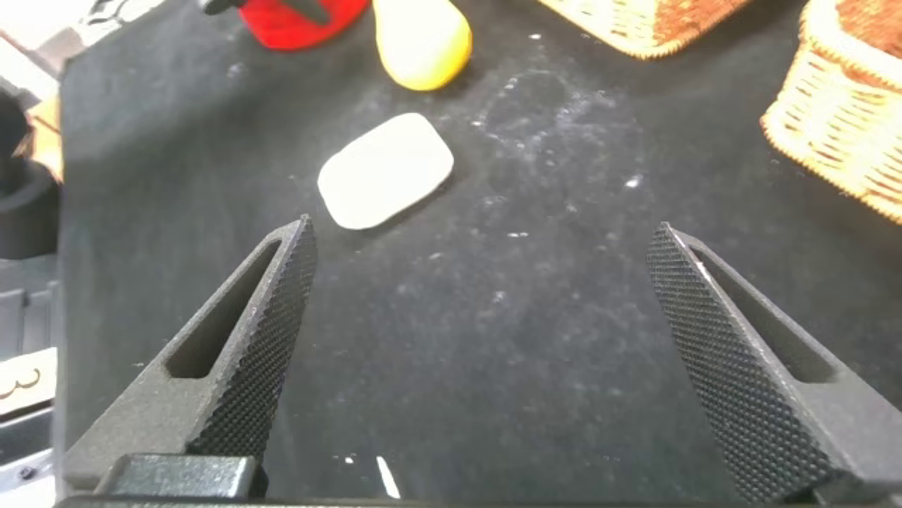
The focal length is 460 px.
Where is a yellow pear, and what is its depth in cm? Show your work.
Position in the image: (424, 34)
Opposite edges: (378, 45), (471, 45)
Span in pixels = 471 - 378 = 93 px
Actual span: about 7.0 cm
Depth = focal length * actual span / span in pixels = 460 * 7.0 / 93 = 34.6 cm
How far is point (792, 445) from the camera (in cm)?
7.0
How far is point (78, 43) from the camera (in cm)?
196.1
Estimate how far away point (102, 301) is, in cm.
35.5
